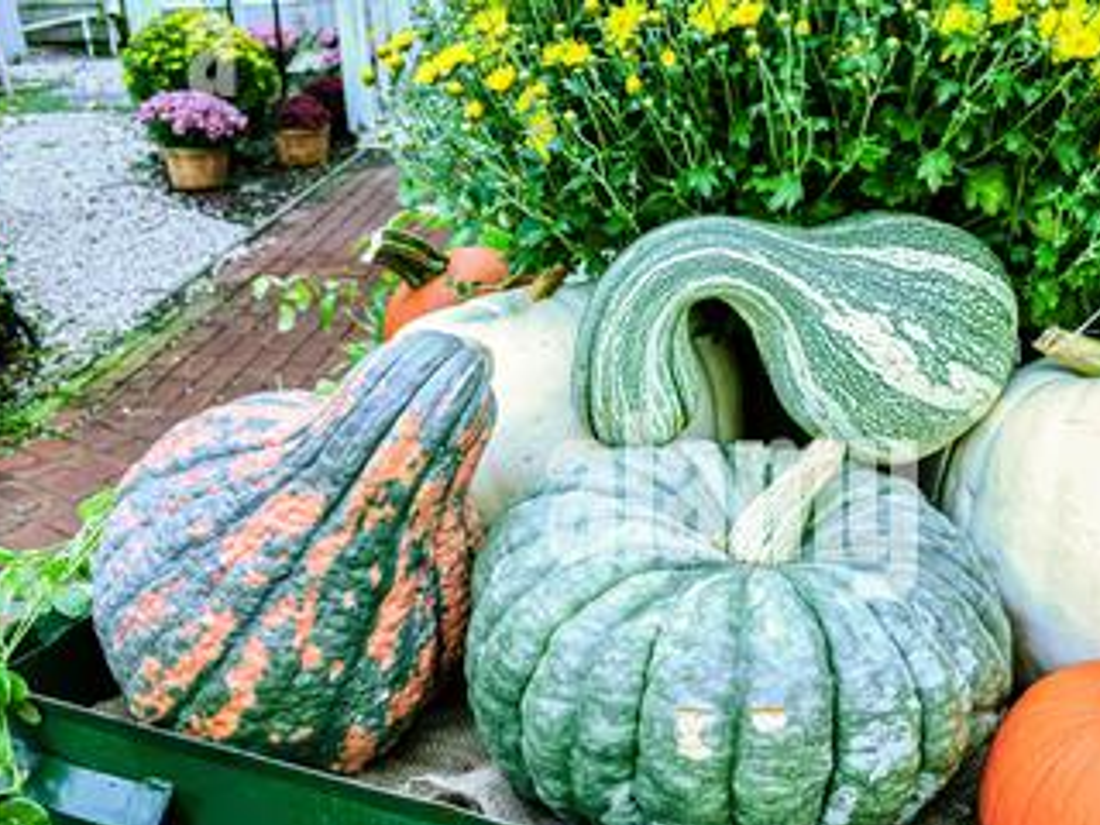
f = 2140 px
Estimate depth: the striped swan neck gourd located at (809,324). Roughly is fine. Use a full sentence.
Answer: The camera sees the striped swan neck gourd located at (809,324) at a depth of 137cm.
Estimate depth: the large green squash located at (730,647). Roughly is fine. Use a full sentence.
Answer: The camera sees the large green squash located at (730,647) at a depth of 119cm.
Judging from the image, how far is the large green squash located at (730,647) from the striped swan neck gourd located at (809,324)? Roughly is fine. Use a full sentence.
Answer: Between the large green squash located at (730,647) and the striped swan neck gourd located at (809,324), the distance is 27cm.
